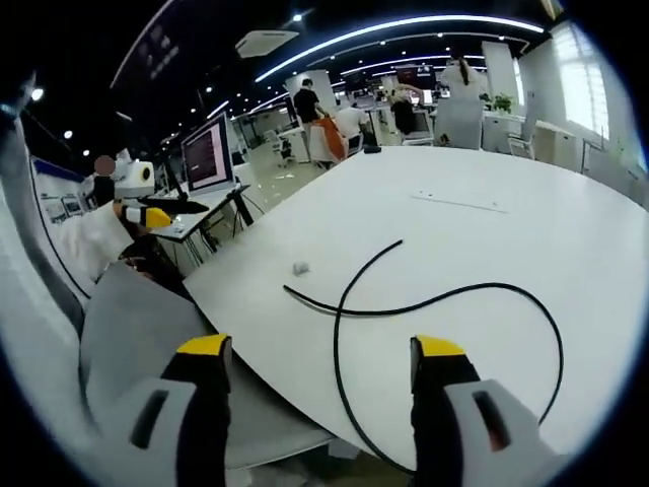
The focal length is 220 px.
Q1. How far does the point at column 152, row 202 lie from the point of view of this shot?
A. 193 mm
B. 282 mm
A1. B.

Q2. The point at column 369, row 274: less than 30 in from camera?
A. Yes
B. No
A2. A.

